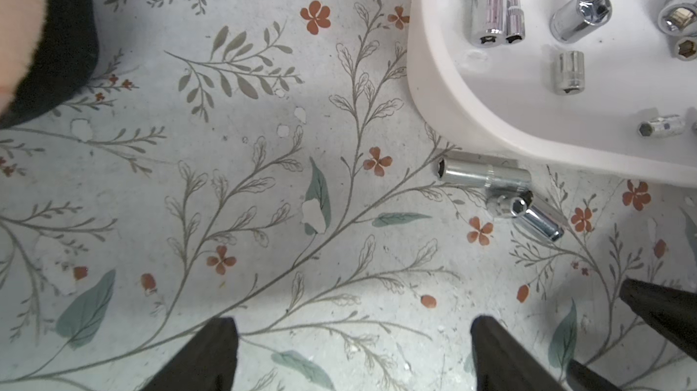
Q: For the fingers to point straight at the plush doll, how much horizontal and vertical travel is needed in mm? Return JSON. Count right and up as positive.
A: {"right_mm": -107, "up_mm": 69}
Q: Advance the TCP 60 millimetres along its approach direction: would it remain short of the plush doll? Return JSON.
A: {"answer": false}
